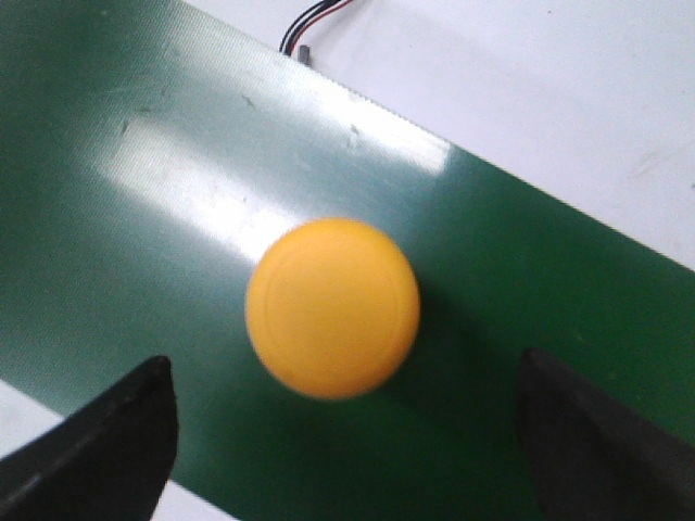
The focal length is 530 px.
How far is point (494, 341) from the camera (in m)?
0.188
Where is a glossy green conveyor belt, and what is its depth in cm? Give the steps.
Position in the image: (165, 143)
Edge pixels: (203, 495), (401, 120)
Apparent span = √((401 − 203)² + (495 − 120)²) = 424 px
Real span ≈ 14.9 cm
Distance from the camera = focal length × real span ÷ apparent span = 530 × 14.9 ÷ 424 = 18.6 cm
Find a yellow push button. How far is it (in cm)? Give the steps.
Position in the image: (333, 299)
Edge pixels: (332, 218), (332, 397)
Apparent span = 397 − 218 = 179 px
Real span ≈ 4.0 cm
Distance from the camera = focal length × real span ÷ apparent span = 530 × 4.0 ÷ 179 = 11.8 cm
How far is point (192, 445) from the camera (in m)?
0.186
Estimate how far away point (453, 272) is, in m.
0.190
